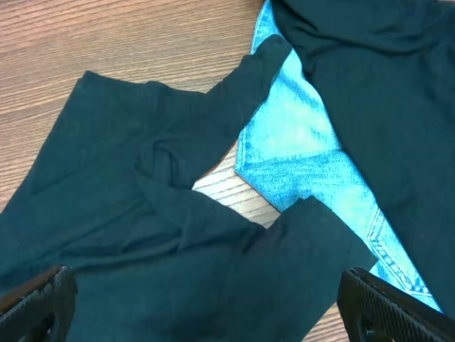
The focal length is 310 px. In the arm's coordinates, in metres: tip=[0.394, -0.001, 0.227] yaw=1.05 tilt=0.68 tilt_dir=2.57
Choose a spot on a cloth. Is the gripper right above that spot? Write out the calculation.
Cloth: pixel (191, 275)
Going straight down, the gripper lands at: (198, 258)
Error right in the image ≈ -0.007 m
Error up in the image ≈ -0.018 m
Image right, in the arm's axes = (cos(yaw), sin(yaw)) = (cos(1.05), sin(1.05)) = (0.498, 0.867)
Image up, in the arm's axes = (-sin(yaw), cos(yaw)) = (-0.867, 0.498)
Move = error right · image right + error up · image up = -0.007 · (0.498, 0.867) + (-0.018) · (-0.867, 0.498) = (0.012, -0.015) m
New position = tip + move = (0.394, -0.001) + (0.012, -0.015) = (0.406, -0.016) m
Length of the move = √(0.012² + (-0.015)²) = 0.019 m
Lined up (within 0.02 m)? 0.019 < 0.02, so yes
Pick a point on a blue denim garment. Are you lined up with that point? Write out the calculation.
Blue denim garment: pixel (295, 165)
Going straight down, the gripper lands at: (198, 258)
Error right in the image ≈ 0.103 m
Error up in the image ≈ 0.097 m
Image right, in the arm's axes = (cos(yaw), sin(yaw)) = (cos(1.05), sin(1.05)) = (0.498, 0.867)
Image up, in the arm's axes = (-sin(yaw), cos(yaw)) = (-0.867, 0.498)
Move = error right · image right + error up · image up = 0.103 · (0.498, 0.867) + 0.097 · (-0.867, 0.498) = (-0.033, 0.138) m
New position = tip + move = (0.394, -0.001) + (-0.033, 0.138) = (0.361, 0.137) m
Length of the move = √((-0.033)² + 0.138²) = 0.142 m
Lined up (within 0.02 m)? 0.142 ≥ 0.02, so no
